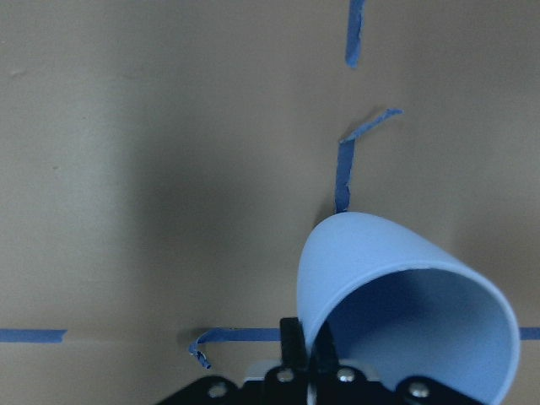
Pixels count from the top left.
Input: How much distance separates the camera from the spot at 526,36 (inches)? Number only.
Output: 9.0
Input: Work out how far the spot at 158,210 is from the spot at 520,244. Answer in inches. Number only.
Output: 9.4
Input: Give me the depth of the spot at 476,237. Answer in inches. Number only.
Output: 10.1
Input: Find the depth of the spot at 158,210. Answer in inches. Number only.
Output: 9.6
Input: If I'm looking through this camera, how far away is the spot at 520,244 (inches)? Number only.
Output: 10.2
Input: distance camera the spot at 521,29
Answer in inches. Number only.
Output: 8.9
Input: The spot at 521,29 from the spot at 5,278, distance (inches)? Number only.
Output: 13.8
